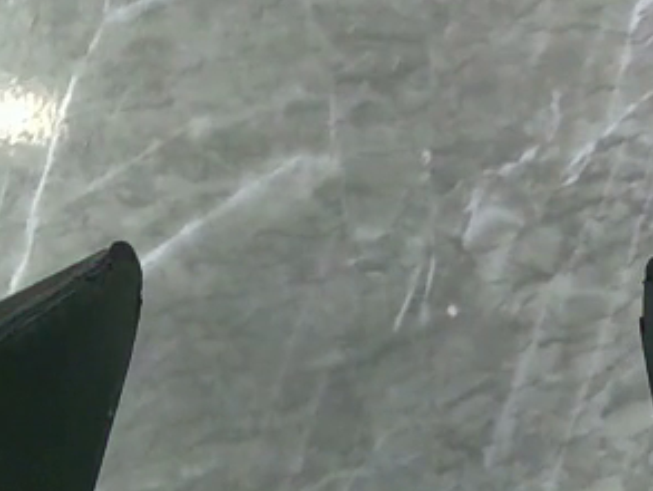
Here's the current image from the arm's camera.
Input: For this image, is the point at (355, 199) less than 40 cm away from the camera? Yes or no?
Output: yes
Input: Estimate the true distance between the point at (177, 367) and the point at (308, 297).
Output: around 4.9 cm
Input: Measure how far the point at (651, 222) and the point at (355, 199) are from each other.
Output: around 12.5 cm
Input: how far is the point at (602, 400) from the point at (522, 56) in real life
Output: around 13.8 cm
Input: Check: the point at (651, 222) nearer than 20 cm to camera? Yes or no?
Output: no
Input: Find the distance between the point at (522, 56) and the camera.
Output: around 32.3 cm
